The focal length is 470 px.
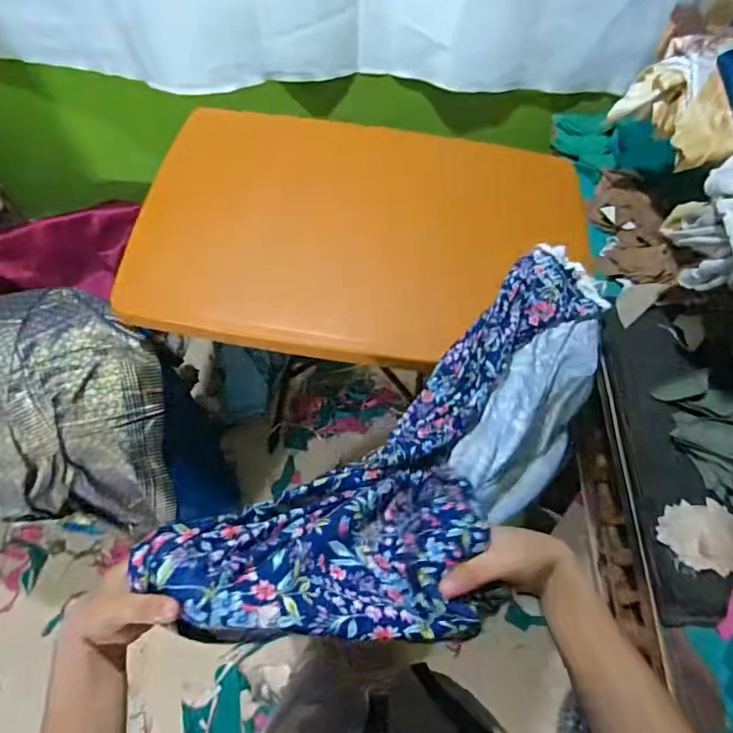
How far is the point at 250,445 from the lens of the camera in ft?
4.444

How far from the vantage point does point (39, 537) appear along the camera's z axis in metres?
1.185

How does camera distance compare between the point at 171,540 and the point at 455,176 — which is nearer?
the point at 171,540

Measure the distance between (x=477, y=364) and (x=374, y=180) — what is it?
0.375 metres

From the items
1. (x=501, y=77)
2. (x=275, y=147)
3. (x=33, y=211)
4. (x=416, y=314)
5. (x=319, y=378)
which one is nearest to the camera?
(x=275, y=147)

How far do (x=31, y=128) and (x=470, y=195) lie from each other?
143.3 centimetres

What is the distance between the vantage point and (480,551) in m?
0.373

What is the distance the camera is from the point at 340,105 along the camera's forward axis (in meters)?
1.198

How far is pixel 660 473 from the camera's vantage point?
0.723 metres

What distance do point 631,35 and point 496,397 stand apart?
2.891ft

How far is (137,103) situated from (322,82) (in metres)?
0.475

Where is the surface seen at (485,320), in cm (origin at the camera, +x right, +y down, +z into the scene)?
(17.4, -6.8, 68.6)

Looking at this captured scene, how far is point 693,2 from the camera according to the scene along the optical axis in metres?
0.930

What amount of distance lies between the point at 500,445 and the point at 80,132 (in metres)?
1.387

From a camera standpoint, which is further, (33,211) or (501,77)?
(33,211)

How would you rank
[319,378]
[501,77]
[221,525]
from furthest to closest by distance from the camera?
[319,378]
[501,77]
[221,525]

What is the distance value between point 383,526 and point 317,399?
2.960ft

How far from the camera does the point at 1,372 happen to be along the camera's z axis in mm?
778

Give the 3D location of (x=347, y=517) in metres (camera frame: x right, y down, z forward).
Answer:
(-0.018, 0.142, 0.442)

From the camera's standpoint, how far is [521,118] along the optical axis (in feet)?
4.036

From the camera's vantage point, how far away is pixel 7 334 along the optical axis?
80.7 cm

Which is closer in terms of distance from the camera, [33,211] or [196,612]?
[196,612]

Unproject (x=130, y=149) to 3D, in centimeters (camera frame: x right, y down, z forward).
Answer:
(-64.1, -58.9, 127.8)
